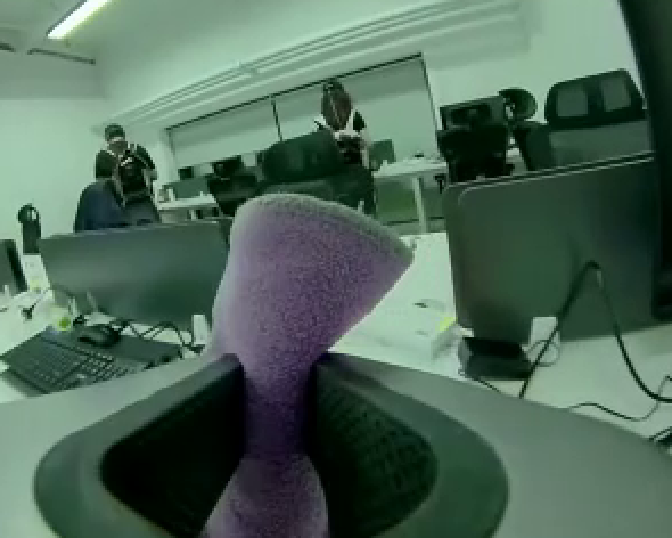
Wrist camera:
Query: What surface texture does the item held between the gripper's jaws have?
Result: Fuzzy, like terry cloth
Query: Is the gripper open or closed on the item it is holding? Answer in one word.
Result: Closed
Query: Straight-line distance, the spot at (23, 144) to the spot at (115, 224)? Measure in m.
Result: around 2.96 metres
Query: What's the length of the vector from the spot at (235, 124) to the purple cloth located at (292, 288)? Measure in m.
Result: around 4.38 metres
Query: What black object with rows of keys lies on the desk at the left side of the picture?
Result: A keyboard
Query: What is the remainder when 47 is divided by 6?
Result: The remainder is 5.
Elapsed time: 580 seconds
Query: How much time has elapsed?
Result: 580 seconds
